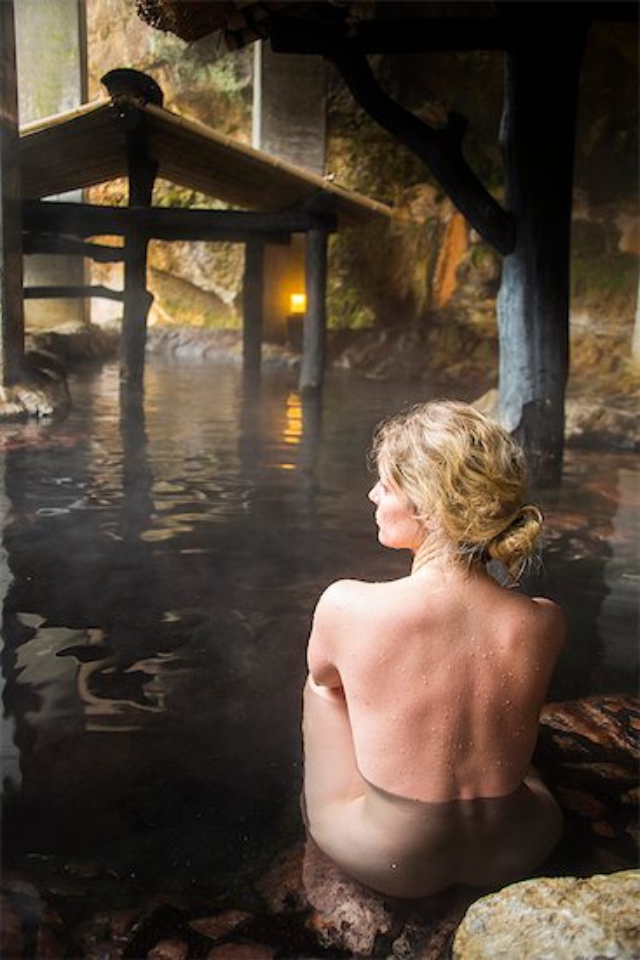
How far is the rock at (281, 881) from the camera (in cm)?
162.0
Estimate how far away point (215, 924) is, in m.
1.51
